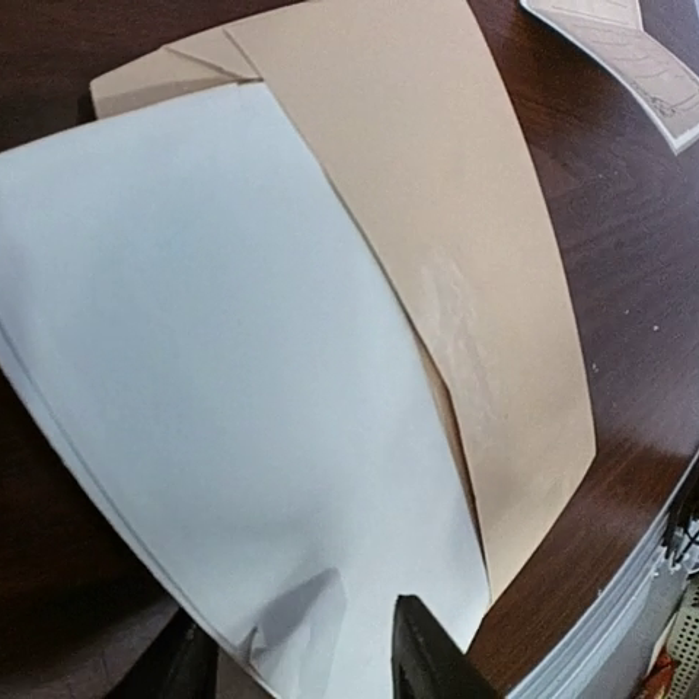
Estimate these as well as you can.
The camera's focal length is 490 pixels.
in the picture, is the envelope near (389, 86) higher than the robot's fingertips Yes.
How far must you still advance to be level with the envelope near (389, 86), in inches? 2.8in in the pointing direction.
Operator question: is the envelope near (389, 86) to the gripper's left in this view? No
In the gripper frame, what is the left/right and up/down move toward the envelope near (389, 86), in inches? Go 0.9in to the right and 4.2in up.
